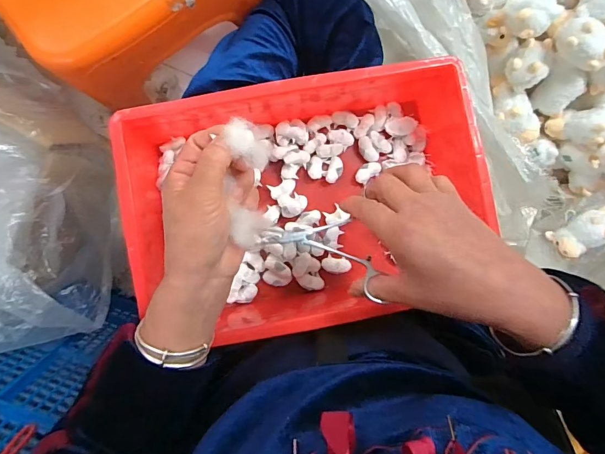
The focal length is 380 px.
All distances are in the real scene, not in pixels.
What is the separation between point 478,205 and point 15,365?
645 mm

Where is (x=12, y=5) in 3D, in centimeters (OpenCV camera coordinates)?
(-36.6, -28.0, 44.6)

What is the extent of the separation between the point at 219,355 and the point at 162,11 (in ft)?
1.373

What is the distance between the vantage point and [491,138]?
0.541 metres

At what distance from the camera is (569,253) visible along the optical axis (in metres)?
0.779

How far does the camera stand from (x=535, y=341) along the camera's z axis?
276 mm

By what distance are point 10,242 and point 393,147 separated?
0.516 meters

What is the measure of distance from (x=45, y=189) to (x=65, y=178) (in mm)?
29

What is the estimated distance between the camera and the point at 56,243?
20.53 inches

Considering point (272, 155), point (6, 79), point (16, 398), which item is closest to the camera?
point (272, 155)

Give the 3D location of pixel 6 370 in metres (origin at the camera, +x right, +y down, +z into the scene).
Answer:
(-0.409, 0.196, 0.523)

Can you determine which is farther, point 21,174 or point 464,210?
point 21,174

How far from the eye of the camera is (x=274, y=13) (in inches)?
22.96

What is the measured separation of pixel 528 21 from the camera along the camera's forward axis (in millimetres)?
584

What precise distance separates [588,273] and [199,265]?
0.793 meters

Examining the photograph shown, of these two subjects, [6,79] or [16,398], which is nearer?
[16,398]

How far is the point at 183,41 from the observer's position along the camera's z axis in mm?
536

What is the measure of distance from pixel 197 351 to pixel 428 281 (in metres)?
0.192

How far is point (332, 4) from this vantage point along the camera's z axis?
539 mm

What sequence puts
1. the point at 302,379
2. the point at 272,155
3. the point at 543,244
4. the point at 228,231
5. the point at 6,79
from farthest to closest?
the point at 543,244 > the point at 6,79 > the point at 272,155 > the point at 302,379 > the point at 228,231

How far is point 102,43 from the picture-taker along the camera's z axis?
45.8cm

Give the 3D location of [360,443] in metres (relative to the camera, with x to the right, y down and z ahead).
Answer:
(0.039, 0.147, 0.273)
